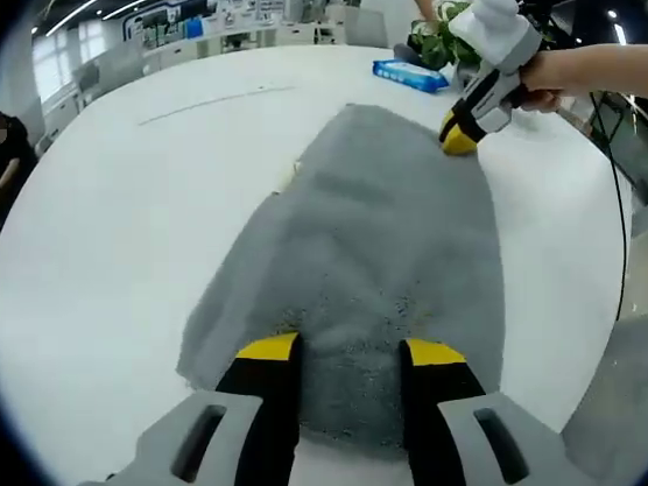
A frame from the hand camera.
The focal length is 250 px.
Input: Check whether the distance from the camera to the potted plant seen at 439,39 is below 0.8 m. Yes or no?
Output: Yes
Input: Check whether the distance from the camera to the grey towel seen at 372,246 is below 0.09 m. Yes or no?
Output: No
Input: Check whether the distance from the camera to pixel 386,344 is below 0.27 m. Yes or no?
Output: Yes
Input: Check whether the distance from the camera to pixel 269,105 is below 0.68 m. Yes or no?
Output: Yes
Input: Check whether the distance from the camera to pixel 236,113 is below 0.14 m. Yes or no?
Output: No
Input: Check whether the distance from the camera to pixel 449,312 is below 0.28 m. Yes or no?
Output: Yes
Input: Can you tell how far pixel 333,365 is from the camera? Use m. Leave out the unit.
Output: 0.109
